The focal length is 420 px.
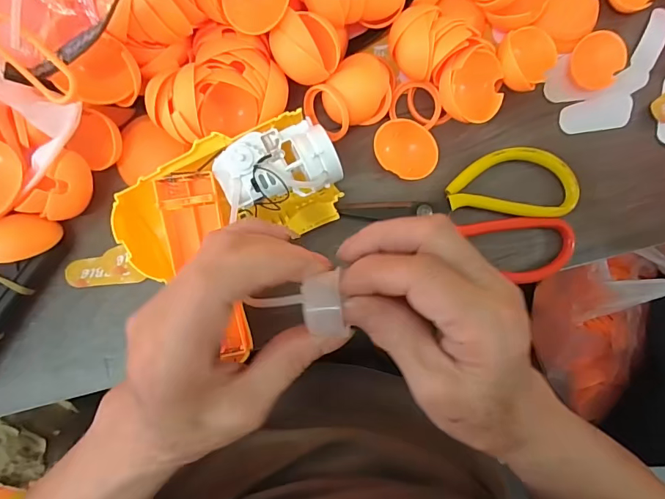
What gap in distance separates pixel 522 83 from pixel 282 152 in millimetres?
159

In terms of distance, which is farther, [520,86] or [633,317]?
[633,317]

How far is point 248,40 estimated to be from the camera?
0.26 metres

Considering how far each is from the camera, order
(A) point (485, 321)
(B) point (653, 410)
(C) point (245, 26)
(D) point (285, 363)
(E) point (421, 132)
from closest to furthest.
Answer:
(A) point (485, 321), (D) point (285, 363), (C) point (245, 26), (E) point (421, 132), (B) point (653, 410)

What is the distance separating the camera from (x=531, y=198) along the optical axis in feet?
0.99

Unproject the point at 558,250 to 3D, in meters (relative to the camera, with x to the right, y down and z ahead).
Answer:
(0.160, 0.001, 0.293)

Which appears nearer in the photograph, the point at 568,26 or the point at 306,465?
the point at 306,465

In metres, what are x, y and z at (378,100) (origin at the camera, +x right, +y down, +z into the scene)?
(0.030, -0.093, 0.273)

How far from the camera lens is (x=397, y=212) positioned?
286 millimetres

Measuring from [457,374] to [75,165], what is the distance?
0.798ft

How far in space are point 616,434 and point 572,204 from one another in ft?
1.24

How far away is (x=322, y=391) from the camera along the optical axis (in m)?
0.31

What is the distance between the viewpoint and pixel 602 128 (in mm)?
305

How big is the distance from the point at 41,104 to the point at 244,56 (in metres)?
0.12

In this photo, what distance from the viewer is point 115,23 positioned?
0.24 m

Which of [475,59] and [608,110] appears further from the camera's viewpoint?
[608,110]

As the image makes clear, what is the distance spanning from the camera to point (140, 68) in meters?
0.26

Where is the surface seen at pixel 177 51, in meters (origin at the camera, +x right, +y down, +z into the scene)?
(-0.092, -0.118, 0.267)

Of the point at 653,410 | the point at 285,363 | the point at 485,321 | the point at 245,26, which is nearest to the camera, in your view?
the point at 485,321

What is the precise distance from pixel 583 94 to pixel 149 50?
0.949 ft

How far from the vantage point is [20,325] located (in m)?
0.27

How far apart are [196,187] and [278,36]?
10.1 centimetres

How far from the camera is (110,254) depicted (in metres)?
0.28
